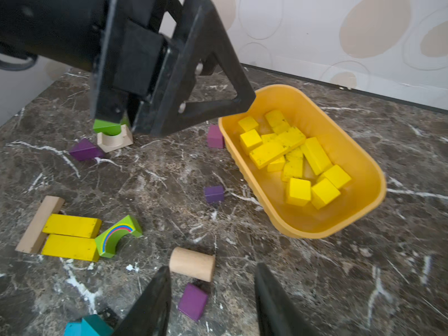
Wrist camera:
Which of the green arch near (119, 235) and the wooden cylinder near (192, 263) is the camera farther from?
Probably the green arch.
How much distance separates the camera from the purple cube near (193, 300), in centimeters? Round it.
Maybe 23 cm.
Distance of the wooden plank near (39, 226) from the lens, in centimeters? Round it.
Somewhere near 32 cm.
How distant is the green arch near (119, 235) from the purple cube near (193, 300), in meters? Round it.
That's roughly 0.15 m.
